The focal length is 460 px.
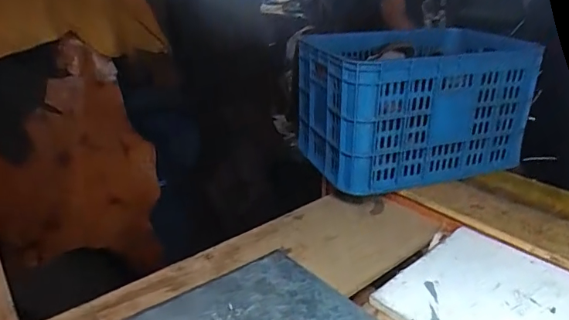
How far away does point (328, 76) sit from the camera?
1054mm

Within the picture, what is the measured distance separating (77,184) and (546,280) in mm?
1274

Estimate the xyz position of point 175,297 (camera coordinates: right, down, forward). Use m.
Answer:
(-0.195, 0.248, 0.826)

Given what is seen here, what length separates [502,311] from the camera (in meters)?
0.78

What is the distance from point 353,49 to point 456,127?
1.196 ft

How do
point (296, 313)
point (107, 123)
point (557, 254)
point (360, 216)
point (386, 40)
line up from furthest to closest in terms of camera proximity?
point (107, 123) → point (386, 40) → point (360, 216) → point (557, 254) → point (296, 313)

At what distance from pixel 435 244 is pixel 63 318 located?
2.397 feet

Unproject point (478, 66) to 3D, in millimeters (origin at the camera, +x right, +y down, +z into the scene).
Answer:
(430, -206, 1018)

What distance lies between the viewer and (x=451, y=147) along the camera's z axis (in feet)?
3.58

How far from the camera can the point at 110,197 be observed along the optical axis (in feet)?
4.95

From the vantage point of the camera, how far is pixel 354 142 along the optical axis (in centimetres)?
101.8

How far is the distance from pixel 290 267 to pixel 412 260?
0.814 feet

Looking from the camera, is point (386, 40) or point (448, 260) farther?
point (386, 40)

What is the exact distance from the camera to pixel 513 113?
3.664 feet

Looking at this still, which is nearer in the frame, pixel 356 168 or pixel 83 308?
pixel 83 308

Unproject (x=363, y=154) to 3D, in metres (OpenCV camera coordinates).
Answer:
(0.177, -0.011, 1.030)

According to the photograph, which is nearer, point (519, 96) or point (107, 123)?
point (519, 96)

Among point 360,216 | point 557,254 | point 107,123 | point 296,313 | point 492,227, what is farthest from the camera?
point 107,123

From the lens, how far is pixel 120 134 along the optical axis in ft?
4.74

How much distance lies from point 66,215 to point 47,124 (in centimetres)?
29.5

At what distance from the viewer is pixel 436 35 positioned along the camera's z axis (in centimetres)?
121.2

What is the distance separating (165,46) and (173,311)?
1140mm

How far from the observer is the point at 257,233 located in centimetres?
101.8
